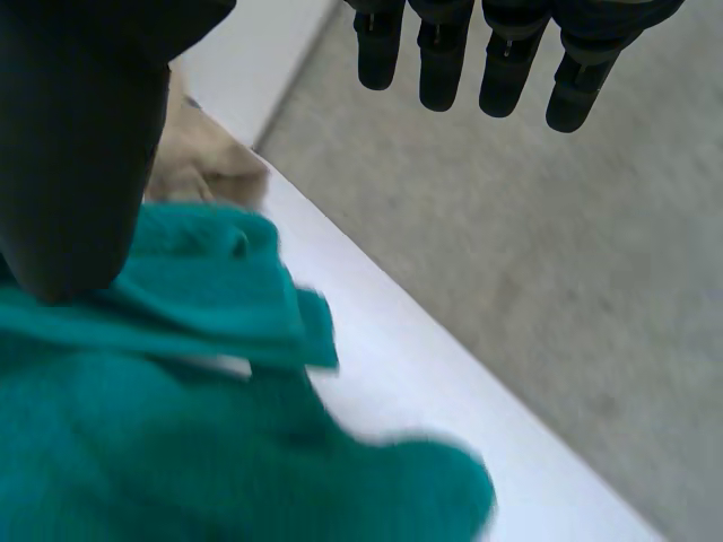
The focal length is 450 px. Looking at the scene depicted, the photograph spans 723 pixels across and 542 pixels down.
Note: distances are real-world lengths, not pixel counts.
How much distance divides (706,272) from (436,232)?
339mm

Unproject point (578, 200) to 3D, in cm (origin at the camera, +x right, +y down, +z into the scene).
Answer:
(28.8, -8.7, 57.5)

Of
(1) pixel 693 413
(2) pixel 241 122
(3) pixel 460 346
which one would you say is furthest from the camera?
(2) pixel 241 122

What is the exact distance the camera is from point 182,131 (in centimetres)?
45.6

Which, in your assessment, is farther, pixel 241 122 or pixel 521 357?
pixel 241 122

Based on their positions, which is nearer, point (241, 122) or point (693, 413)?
point (693, 413)

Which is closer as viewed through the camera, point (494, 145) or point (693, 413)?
point (693, 413)

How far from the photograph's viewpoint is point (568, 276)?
0.575 metres

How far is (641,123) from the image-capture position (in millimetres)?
541

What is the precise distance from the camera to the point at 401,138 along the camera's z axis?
743mm

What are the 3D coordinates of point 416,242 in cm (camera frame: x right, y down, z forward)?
(9.3, -4.0, 70.9)

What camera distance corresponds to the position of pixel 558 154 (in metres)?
0.595

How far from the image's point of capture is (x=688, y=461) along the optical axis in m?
0.488

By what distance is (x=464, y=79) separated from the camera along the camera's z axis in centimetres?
68.4

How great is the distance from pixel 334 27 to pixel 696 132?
2.085 feet

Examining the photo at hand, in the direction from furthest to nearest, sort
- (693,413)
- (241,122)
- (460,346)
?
(241,122) → (460,346) → (693,413)

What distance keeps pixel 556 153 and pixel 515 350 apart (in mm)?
273

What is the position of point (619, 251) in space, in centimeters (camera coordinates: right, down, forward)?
(32.3, -2.0, 54.4)

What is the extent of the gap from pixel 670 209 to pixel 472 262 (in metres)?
0.248

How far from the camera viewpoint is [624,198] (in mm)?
545

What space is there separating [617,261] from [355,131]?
477 millimetres

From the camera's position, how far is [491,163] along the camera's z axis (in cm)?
64.8

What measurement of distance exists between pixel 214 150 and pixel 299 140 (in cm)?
42.8
